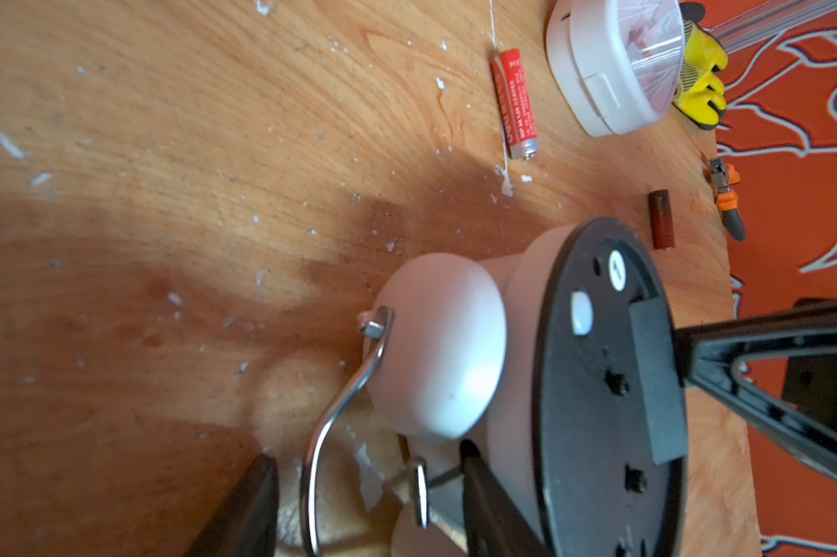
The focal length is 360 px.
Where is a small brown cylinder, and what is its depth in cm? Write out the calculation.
Location: (661, 218)
Opposite edges: (657, 190), (664, 249)
Span in the image = sqrt((664 - 657)**2 + (249 - 190)**2) = 59 px
True span ~ 4.8 cm
Distance = focal length * true span / span in the image = 360 * 4.8 / 59 = 29.3 cm
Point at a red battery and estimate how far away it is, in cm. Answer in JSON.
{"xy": [509, 78], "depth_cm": 17.7}
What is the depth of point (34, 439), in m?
0.07
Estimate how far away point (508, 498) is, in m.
0.08
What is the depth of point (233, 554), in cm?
7.1
